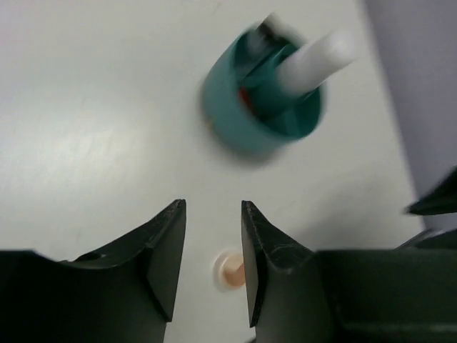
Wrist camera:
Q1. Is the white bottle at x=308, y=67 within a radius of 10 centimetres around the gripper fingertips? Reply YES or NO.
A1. NO

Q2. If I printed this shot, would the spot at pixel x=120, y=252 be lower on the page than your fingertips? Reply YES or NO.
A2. YES

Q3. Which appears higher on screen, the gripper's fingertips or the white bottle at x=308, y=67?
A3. the white bottle at x=308, y=67

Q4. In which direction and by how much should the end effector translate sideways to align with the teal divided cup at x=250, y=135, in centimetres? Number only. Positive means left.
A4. -3.7

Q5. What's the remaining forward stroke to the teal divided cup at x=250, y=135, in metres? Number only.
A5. 0.168

